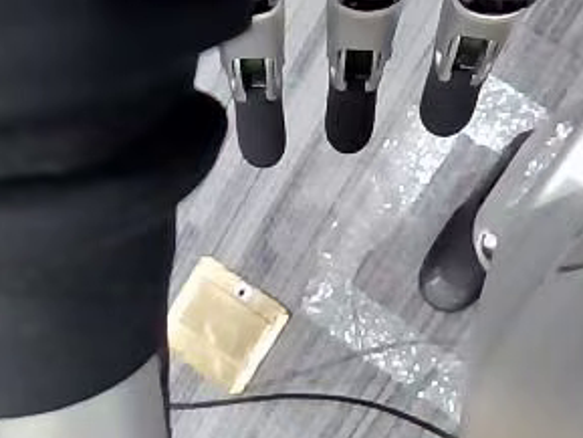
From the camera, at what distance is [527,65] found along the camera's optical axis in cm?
59.9

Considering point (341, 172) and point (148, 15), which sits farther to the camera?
point (341, 172)

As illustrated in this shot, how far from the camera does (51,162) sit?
0.044m

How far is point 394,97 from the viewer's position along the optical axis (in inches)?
24.77

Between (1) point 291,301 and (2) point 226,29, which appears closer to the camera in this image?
(2) point 226,29

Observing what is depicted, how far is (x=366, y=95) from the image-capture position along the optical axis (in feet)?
0.621

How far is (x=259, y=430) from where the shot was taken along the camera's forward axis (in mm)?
681

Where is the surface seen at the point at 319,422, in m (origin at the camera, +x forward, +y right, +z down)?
(0.661, 0.031, 0.223)

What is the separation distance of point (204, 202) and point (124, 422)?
2.137ft

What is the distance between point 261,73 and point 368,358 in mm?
540

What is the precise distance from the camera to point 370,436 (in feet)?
2.117

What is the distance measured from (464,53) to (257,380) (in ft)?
1.911

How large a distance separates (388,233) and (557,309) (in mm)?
465

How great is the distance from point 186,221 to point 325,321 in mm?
202

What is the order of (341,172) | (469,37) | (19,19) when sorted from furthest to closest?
(341,172) → (469,37) → (19,19)

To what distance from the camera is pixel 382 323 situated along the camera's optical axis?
0.648 meters

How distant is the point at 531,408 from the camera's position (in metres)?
0.165

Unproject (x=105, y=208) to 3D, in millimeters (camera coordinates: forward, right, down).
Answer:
(47, -14, -1)

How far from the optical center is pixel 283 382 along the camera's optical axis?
68.5cm

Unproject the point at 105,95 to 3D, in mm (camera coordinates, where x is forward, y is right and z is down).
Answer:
(43, -13, -8)

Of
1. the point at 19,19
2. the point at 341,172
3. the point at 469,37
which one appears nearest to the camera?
the point at 19,19

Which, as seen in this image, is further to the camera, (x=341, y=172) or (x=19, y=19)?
(x=341, y=172)

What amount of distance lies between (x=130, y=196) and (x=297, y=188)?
2.049 ft
